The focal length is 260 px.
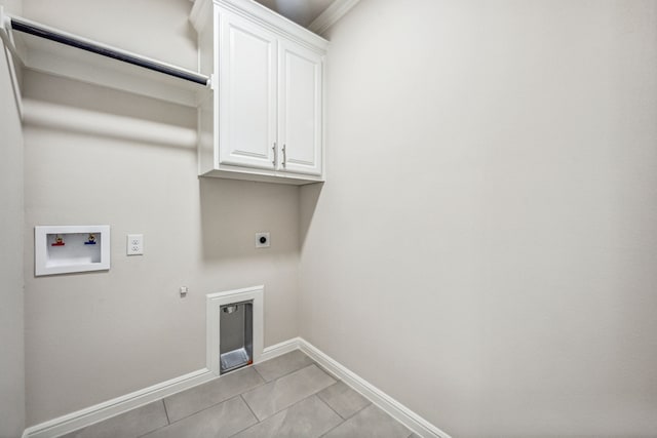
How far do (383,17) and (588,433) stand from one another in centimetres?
219

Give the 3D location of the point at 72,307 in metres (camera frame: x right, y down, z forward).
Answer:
(-1.41, 0.49, 1.46)

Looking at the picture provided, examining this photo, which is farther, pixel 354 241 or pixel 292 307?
pixel 292 307

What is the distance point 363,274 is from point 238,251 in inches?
38.7

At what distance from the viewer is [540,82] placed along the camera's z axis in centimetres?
103

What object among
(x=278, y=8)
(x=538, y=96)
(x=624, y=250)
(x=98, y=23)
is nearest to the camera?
(x=624, y=250)

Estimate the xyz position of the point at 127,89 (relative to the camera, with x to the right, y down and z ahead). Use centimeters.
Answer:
(-119, -77, 157)

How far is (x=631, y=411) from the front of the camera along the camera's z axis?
87 cm

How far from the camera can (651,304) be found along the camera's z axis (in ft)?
2.73

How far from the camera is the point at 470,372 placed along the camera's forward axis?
1262mm

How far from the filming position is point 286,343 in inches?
91.0

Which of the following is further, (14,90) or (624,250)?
(14,90)

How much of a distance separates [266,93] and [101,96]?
93 centimetres

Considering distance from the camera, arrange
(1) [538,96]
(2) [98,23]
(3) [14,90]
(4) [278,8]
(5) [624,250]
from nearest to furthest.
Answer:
1. (5) [624,250]
2. (1) [538,96]
3. (3) [14,90]
4. (2) [98,23]
5. (4) [278,8]

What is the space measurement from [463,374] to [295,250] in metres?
1.53

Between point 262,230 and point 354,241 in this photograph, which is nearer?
point 354,241

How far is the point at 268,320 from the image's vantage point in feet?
7.30

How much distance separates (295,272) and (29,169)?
69.5 inches

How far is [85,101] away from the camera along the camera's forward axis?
58.3 inches

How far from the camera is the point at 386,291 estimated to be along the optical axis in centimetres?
164

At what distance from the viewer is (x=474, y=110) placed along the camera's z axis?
48.2 inches

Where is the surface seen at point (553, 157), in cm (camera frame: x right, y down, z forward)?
(85, -23, 100)

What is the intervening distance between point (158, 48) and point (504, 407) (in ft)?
8.91
